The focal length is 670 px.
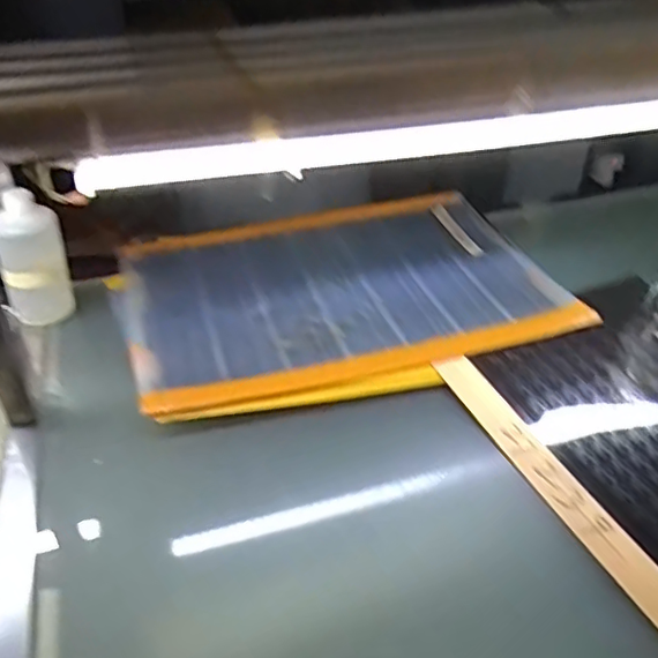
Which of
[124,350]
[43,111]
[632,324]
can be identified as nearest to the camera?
[43,111]

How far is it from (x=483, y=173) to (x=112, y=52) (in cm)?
135.2

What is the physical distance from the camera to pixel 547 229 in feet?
4.253

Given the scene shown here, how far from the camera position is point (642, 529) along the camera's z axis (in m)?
0.608

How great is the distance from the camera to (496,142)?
674 mm

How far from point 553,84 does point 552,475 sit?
1.325 ft

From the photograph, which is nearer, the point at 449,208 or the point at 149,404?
the point at 149,404

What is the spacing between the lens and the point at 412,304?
88.6 cm

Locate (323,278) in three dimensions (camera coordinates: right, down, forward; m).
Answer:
(-0.008, -0.078, 1.044)

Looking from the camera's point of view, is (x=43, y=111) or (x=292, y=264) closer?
(x=43, y=111)

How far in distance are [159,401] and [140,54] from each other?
1.233ft

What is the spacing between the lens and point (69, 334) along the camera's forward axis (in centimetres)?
85.9

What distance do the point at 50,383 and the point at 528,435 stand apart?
1.771 ft

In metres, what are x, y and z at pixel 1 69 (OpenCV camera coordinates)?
(-0.353, -0.280, 0.727)

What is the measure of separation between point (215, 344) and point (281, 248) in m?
0.266

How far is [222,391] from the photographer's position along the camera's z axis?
28.57 inches

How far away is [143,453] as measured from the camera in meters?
0.862

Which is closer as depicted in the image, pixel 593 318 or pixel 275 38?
pixel 275 38

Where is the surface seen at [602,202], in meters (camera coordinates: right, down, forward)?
(0.508, -0.235, 1.253)

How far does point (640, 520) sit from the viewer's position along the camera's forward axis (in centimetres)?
61.6

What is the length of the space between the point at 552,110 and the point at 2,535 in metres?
0.856

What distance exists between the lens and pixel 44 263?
87.2 cm

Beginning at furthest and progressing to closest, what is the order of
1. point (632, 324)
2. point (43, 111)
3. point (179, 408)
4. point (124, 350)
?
point (632, 324) → point (124, 350) → point (179, 408) → point (43, 111)
